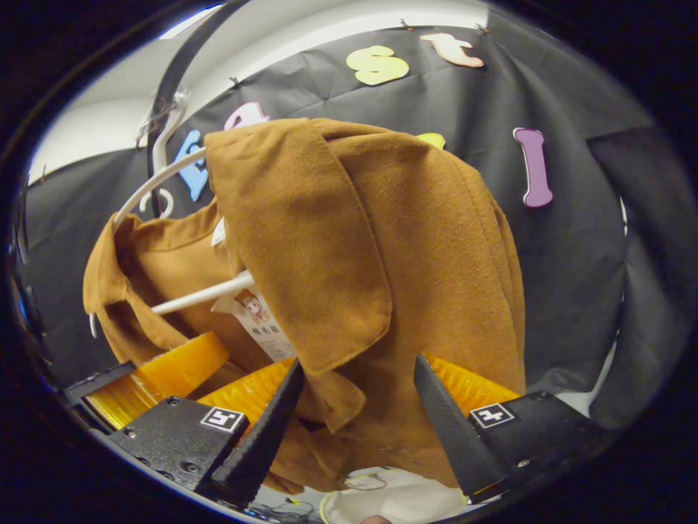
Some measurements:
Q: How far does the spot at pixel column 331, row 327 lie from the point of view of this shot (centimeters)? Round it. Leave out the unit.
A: 10
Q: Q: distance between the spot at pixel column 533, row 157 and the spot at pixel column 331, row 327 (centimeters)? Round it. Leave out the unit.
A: 86
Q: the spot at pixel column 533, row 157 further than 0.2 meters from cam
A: Yes.
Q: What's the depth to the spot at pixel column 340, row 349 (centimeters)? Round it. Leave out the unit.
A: 10
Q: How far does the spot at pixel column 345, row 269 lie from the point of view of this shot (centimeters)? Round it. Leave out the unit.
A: 11
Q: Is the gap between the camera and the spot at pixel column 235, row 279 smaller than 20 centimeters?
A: Yes.
